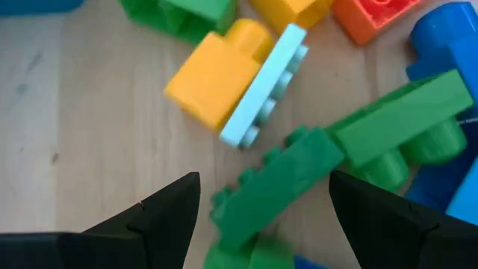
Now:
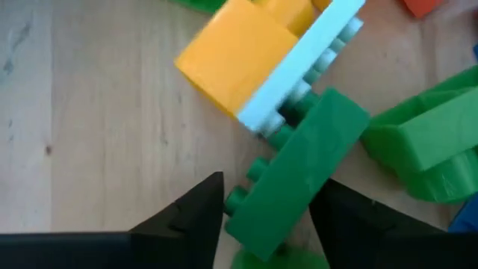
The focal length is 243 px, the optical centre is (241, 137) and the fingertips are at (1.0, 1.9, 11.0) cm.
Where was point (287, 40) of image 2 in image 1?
[252, 67]
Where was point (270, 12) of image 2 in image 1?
[237, 47]
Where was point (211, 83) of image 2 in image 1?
[198, 105]
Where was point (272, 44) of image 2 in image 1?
[239, 71]
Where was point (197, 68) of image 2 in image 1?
[186, 93]
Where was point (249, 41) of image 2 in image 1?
[220, 70]
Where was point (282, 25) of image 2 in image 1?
[248, 56]
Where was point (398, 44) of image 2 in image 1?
[347, 66]
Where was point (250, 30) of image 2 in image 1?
[221, 61]
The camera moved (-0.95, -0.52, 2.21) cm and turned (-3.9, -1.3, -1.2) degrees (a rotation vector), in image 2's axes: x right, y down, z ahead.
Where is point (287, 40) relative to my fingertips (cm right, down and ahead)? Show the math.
In image 1: (252, 67)
Lens distortion: small
Without the rotation = (252, 67) rotated by (3.9, 1.3, 1.2) degrees = (260, 49)
Parallax in x = 260 - 287 = -27 px
Pixels from centre = 260 - 241 = 19 px
Depth = (focal length × move right - pixels from centre × move ahead) / parallax = (243 × (-0.95) - 19 × 2.21) / (-27) = (-230.85 - 41.99) / (-27) = -272.84 / (-27) = 10.1 cm
Right of the camera = (x - centre x) × depth / focal length = (287 - 241) × 10.1 / 243 = 1.9 cm
Down from the camera = (y - centre y) × depth / focal length = (40 - 137) × 10.1 / 243 = -4.0 cm
Offset = (right, down, depth) - fingertips = (1.9, -4.0, 10.1) - (1.0, 1.9, 11.0) = (0.9, -5.9, -0.9) cm
Between the fingers? no
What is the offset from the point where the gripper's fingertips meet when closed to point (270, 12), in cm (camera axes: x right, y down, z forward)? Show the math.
In image 1: (237, 47)
Lens distortion: small
Without the rotation = (237, 47) rotated by (3.9, 1.3, 1.2) degrees = (245, 28)
Parallax in x = 245 - 270 = -25 px
Pixels from centre = 245 - 241 = 4 px
Depth = (focal length × move right - pixels from centre × move ahead) / parallax = (243 × (-0.95) - 4 × 2.21) / (-25) = (-230.85 - 8.84) / (-25) = -239.69 / (-25) = 9.6 cm
Right of the camera = (x - centre x) × depth / focal length = (270 - 241) × 9.6 / 243 = 1.1 cm
Down from the camera = (y - centre y) × depth / focal length = (12 - 137) × 9.6 / 243 = -4.9 cm
Offset = (right, down, depth) - fingertips = (1.1, -4.9, 9.6) - (1.0, 1.9, 11.0) = (0.1, -6.8, -1.4) cm
Between the fingers? no
